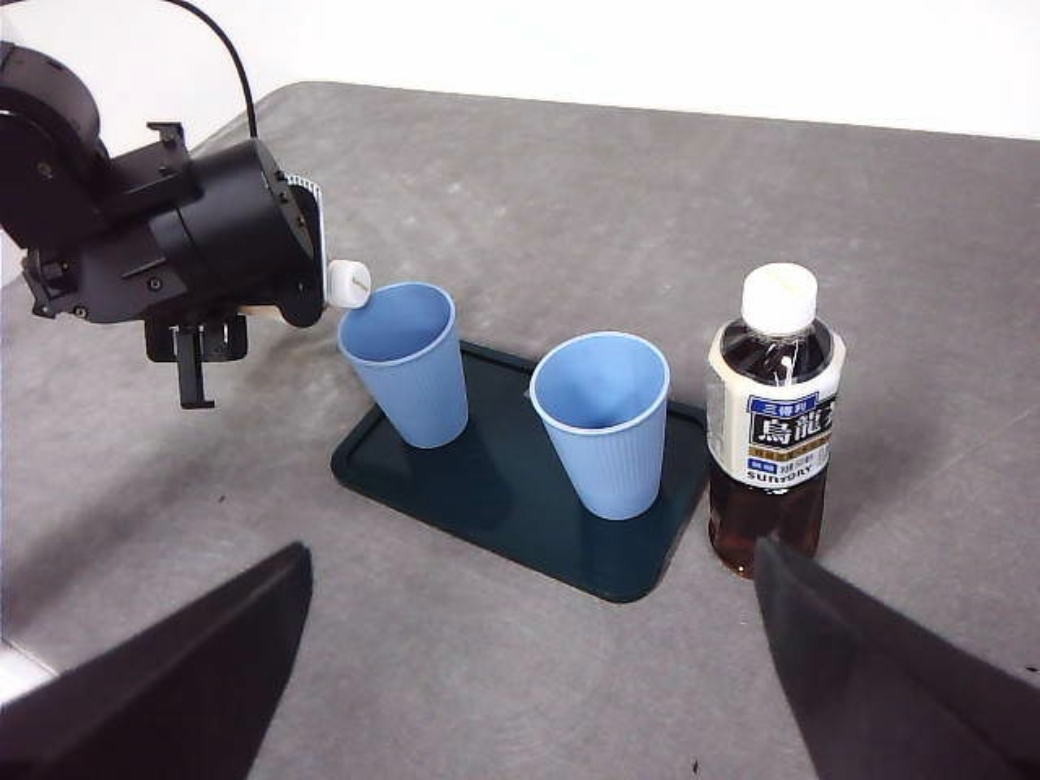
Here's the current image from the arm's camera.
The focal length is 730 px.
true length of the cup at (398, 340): 12 centimeters
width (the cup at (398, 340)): 7 centimeters
